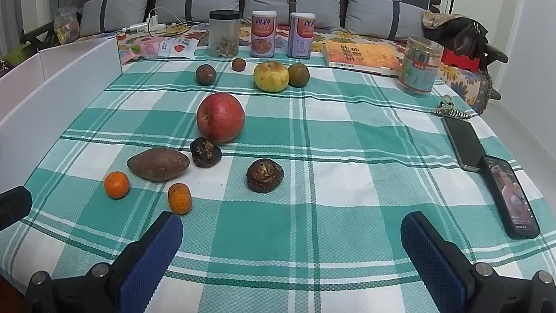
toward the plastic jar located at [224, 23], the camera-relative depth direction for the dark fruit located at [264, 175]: farther
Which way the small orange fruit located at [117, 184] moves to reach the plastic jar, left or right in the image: right.
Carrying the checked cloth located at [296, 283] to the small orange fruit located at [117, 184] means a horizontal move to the left in the frame.
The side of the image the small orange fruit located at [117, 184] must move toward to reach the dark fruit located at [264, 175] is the right.
